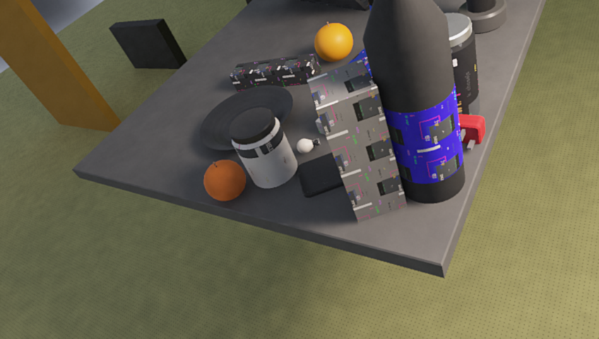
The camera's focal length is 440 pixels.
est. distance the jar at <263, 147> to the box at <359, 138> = 18.6 cm
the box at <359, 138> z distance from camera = 50.9 cm
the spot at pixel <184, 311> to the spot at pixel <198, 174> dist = 85.8 cm
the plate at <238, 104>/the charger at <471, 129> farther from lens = the plate
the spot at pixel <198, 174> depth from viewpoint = 80.4 cm
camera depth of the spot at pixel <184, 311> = 149.0 cm
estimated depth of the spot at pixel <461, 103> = 63.7 cm
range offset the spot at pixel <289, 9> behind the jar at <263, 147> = 56.4 cm
